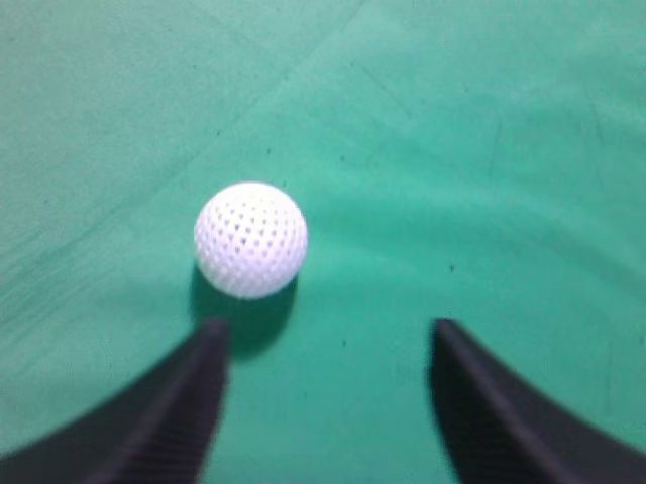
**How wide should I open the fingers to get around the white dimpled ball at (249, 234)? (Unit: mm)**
About 37mm, judging by the image.

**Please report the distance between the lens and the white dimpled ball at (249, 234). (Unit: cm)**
It's about 15.1cm away.

